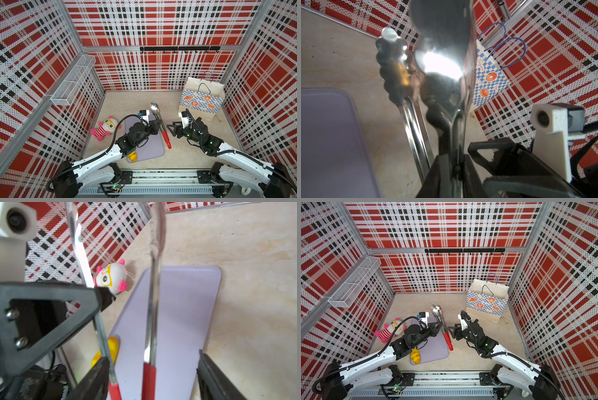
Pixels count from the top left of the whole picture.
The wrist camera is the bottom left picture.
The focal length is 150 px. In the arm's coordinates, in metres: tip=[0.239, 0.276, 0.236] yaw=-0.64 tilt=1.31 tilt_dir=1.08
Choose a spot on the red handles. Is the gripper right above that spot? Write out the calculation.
Red handles: pixel (148, 386)
Where the gripper would land: (151, 367)
Error right in the picture ≈ -0.003 m
Error up in the picture ≈ -0.009 m
Picture right, in the arm's axes = (cos(yaw), sin(yaw)) = (cos(-0.64), sin(-0.64)) = (0.802, -0.597)
Picture up, in the arm's axes = (-sin(yaw), cos(yaw)) = (0.597, 0.802)
Move = error right × picture right + error up × picture up = -0.003 × (0.802, -0.597) + (-0.009) × (0.597, 0.802) = (-0.008, -0.005) m
Goal = tip + move = (0.239, 0.276) + (-0.008, -0.005) = (0.231, 0.271) m
Length of the move = √((-0.008)² + (-0.005)²) = 0.009 m
Lined up (within 0.02 m)? 0.009 < 0.02, so yes
